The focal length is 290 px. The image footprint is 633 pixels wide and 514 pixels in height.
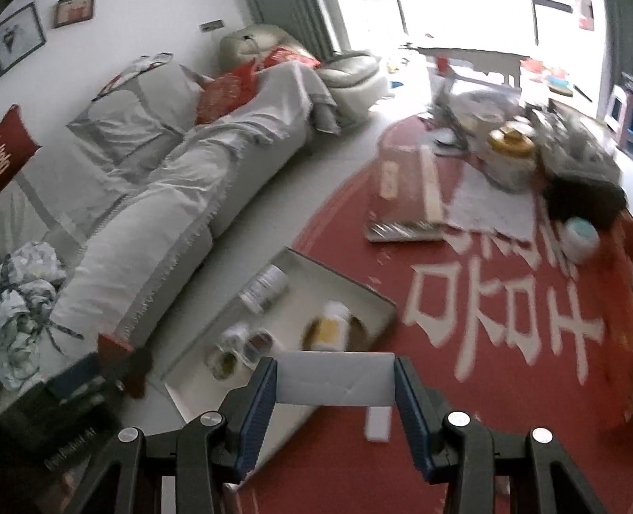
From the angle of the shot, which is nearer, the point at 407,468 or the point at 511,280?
the point at 407,468

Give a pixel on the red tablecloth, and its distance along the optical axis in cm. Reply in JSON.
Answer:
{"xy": [424, 489], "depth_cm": 19.9}

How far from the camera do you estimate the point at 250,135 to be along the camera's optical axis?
1129mm

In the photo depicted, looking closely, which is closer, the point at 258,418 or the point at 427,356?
the point at 258,418

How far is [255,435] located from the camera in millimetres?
73

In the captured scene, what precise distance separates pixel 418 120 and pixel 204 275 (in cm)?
107.9

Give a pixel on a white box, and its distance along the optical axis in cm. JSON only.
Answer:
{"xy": [336, 378], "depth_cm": 10.6}

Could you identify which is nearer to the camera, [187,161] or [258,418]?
[258,418]

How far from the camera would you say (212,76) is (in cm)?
164.9

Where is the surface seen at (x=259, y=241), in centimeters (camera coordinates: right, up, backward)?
(-25.3, 7.4, -127.9)

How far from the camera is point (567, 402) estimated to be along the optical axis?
19.7cm

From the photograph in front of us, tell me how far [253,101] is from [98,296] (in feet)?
3.516

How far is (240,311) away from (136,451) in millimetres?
369

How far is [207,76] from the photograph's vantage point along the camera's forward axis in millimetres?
1558

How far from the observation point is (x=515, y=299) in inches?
12.09

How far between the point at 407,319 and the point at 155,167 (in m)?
1.409

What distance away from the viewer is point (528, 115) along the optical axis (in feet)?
1.638

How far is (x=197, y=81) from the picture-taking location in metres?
1.476

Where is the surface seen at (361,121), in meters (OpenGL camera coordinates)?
(0.315, 1.008, -1.954)
